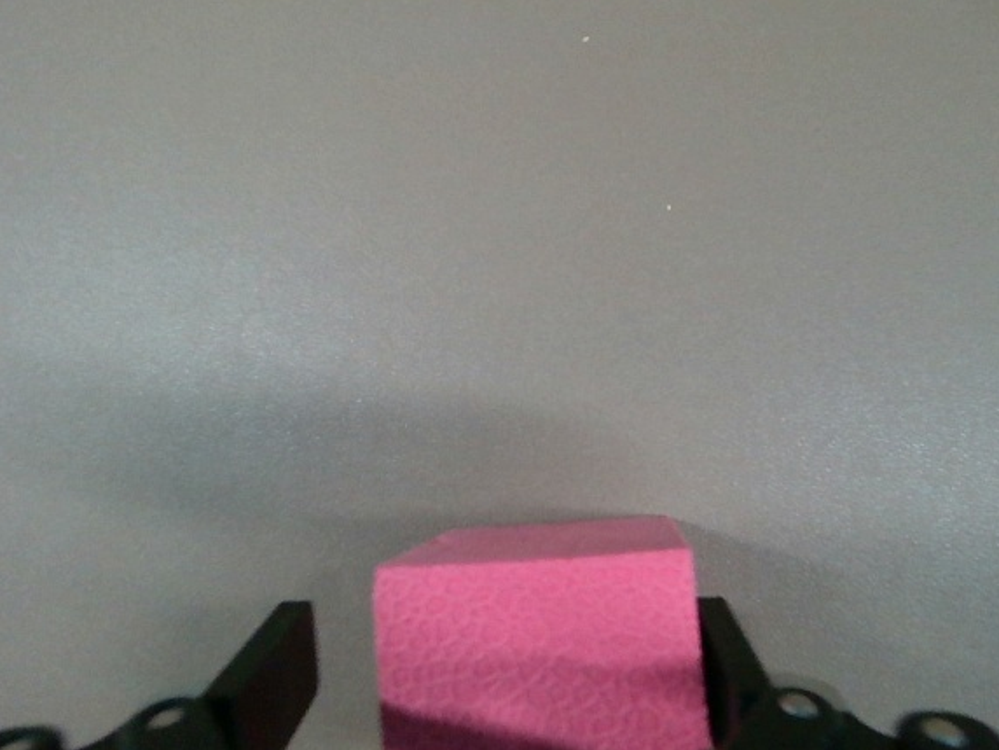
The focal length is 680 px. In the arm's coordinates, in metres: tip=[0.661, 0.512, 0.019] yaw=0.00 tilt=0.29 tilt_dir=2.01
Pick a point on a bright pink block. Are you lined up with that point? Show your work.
Bright pink block: pixel (537, 642)
Going straight down, the gripper lands at: (504, 610)
Error right in the picture ≈ 0.014 m
Error up in the picture ≈ 0.003 m
Picture right, in the arm's axes = (cos(yaw), sin(yaw)) = (cos(0.00), sin(0.00)) = (1.000, 0.000)
Picture up, in the arm's axes = (-sin(yaw), cos(yaw)) = (0.000, 1.000)
Move = error right × picture right + error up × picture up = 0.014 × (1.000, 0.000) + 0.003 × (0.000, 1.000) = (0.014, 0.003) m
Goal = tip + move = (0.661, 0.512) + (0.014, 0.003) = (0.675, 0.515) m
Length of the move = √(0.014² + 0.003²) = 0.014 m
Lined up (within 0.02 m)? 0.014 < 0.02, so yes
